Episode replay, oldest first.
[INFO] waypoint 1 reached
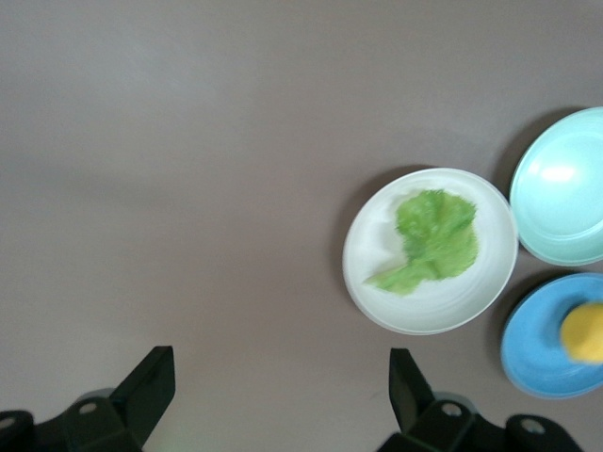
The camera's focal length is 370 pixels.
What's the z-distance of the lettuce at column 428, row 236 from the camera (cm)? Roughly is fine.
47 centimetres
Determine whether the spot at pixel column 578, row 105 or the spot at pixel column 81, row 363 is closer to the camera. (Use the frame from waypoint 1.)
the spot at pixel column 578, row 105
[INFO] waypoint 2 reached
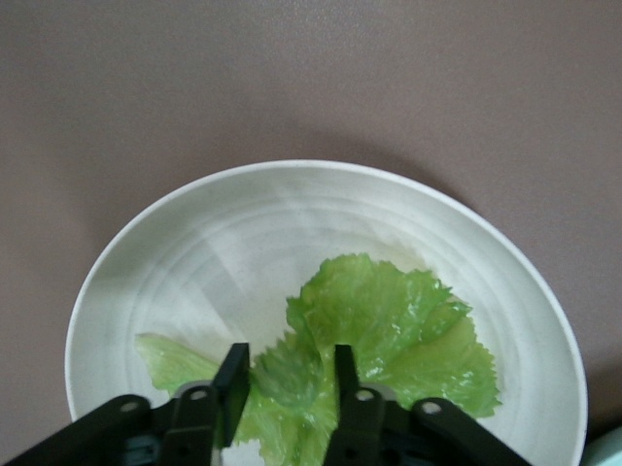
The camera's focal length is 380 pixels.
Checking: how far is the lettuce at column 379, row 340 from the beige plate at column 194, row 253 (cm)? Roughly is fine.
9 centimetres
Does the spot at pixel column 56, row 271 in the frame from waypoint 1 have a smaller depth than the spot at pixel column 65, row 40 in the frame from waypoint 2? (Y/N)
N
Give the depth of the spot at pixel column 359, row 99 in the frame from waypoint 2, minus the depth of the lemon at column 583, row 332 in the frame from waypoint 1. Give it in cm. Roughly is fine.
-33 centimetres
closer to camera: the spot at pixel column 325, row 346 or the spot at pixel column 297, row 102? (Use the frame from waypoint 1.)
the spot at pixel column 297, row 102
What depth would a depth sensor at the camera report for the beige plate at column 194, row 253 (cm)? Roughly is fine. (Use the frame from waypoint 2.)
17 centimetres
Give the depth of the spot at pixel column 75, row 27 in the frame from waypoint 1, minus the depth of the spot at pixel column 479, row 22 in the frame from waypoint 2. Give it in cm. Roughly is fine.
26 centimetres
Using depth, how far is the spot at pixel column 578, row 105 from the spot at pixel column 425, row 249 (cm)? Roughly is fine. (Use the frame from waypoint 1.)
26 centimetres
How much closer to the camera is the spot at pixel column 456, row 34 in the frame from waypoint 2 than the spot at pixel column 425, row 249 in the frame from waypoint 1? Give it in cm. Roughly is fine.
33 centimetres
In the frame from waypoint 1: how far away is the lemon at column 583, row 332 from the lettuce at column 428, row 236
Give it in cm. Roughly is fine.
25 centimetres
